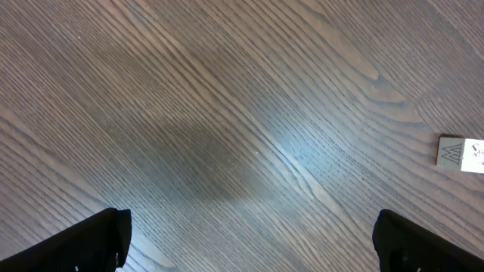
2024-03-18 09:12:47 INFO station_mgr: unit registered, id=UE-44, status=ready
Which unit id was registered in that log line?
UE-44

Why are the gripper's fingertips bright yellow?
They aren't yellow; the gripper's fingertips are black.

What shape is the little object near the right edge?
Blocky, like a small cube

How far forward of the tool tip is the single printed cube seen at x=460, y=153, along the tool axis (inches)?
5.1 in

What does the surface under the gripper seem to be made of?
It seems to be wood, or something finished with a wood grain.

